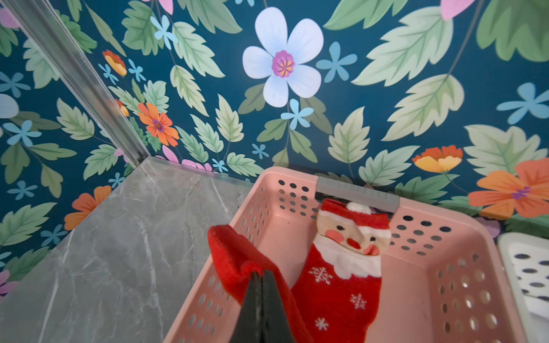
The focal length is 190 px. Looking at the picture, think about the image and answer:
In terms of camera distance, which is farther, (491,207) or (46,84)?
(46,84)

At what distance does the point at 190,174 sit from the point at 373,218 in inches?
12.14

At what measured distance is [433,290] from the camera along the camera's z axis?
194 millimetres

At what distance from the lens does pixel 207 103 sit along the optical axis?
0.282m

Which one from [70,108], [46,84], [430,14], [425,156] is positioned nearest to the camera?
[430,14]

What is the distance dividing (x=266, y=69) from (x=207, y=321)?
248mm

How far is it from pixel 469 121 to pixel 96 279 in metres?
0.459

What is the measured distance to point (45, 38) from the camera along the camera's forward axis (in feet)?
0.915

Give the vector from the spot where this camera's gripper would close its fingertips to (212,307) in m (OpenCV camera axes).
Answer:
(-0.051, 0.070, 0.086)

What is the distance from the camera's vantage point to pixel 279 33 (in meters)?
0.188

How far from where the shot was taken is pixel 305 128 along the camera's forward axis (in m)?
0.249

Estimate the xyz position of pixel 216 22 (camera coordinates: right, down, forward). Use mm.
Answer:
(-52, -149, 203)

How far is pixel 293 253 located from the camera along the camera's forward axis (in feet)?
0.805

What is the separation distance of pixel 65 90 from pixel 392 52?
0.473 metres

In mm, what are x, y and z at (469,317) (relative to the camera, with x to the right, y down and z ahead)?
(157, 104, 147)

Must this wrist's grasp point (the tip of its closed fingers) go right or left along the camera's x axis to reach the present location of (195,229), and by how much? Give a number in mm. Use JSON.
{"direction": "left", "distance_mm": 105}

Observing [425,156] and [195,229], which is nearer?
[425,156]

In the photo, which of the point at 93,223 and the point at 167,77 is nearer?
the point at 167,77

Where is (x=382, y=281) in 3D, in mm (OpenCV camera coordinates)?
(133, 115, 216)

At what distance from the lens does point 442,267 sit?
0.191m

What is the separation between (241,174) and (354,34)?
25.6 centimetres

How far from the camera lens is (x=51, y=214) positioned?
0.341 m

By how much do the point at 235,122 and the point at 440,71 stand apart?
23.0 cm

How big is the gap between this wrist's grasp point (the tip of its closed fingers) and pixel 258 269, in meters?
0.014

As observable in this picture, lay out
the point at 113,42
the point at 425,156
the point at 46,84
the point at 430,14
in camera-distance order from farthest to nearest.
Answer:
the point at 46,84 > the point at 113,42 > the point at 425,156 > the point at 430,14

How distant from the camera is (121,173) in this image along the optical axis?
0.437 meters

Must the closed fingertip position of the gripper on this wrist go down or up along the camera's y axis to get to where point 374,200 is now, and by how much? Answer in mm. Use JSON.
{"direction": "up", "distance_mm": 23}
